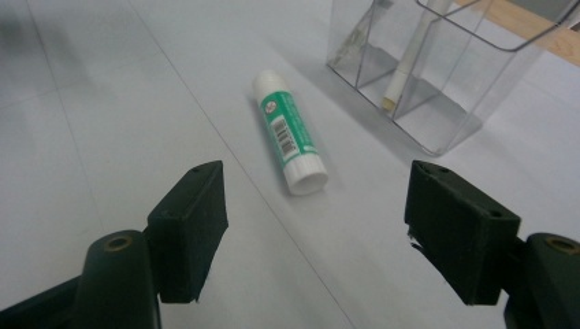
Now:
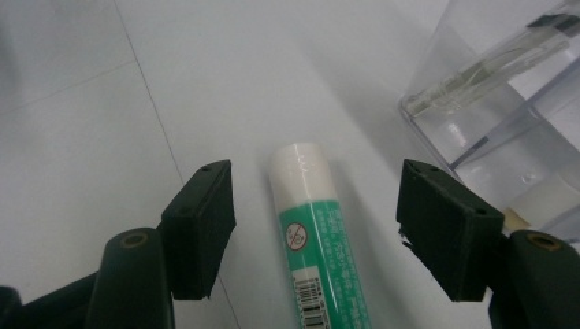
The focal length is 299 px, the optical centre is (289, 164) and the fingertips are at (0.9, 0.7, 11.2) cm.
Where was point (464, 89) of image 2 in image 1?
[352, 42]
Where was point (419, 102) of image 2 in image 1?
[334, 58]
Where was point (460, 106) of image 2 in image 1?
[352, 52]
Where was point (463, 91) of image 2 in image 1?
[351, 43]
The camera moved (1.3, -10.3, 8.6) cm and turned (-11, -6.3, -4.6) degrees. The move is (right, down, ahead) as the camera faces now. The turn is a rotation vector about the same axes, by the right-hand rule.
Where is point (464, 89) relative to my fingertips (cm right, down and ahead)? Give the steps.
Same point in image 1: (352, 42)
Lens distortion: small
Without the rotation = (352, 42) rotated by (11, 6.3, 4.6) degrees = (410, -29)
Shift in y = -29 - 89 = -118 px
Pixels from centre = -29 - 164 = -193 px
Depth = (focal length * move down - pixels from centre * move ahead) / shift = (299 * (-10.3) - (-193) * 8.6) / (-118) = (-3079.7 - (-1659.8)) / (-118) = -1419.9 / (-118) = 12.0 cm
Right of the camera = (x - centre x) * depth / focal length = (464 - 289) * 12.0 / 299 = 7.0 cm
Down from the camera = (y - centre y) * depth / focal length = (89 - 164) * 12.0 / 299 = -3.0 cm
From the fingertips = (right, down, depth) - fingertips = (7.0, -3.0, 12.0) - (0.9, 0.7, 11.2) = (6.1, -3.7, 0.8) cm
Between the fingers? no
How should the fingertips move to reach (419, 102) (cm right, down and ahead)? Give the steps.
Same point in image 1: (334, 58)
Lens distortion: small
Without the rotation = (334, 58) rotated by (11, 6.3, 4.6) degrees = (386, -10)
Shift in y = -10 - 102 = -112 px
Pixels from centre = -10 - 164 = -174 px
Depth = (focal length * move down - pixels from centre * move ahead) / shift = (299 * (-10.3) - (-174) * 8.6) / (-112) = (-3079.7 - (-1496.4)) / (-112) = -1583.3 / (-112) = 14.1 cm
Right of the camera = (x - centre x) * depth / focal length = (419 - 289) * 14.1 / 299 = 6.1 cm
Down from the camera = (y - centre y) * depth / focal length = (102 - 164) * 14.1 / 299 = -2.9 cm
From the fingertips = (right, down, depth) - fingertips = (6.1, -2.9, 14.1) - (0.9, 0.7, 11.2) = (5.2, -3.6, 2.9) cm
Between the fingers? no
